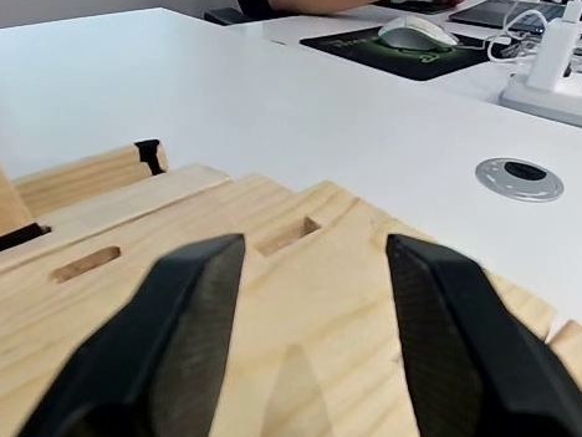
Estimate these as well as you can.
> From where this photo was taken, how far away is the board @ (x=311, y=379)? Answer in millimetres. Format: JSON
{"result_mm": 124}
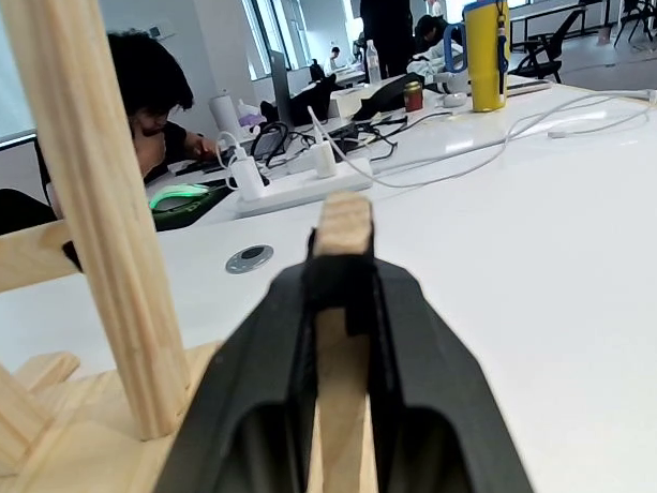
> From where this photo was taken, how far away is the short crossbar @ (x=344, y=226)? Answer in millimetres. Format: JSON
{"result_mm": 82}
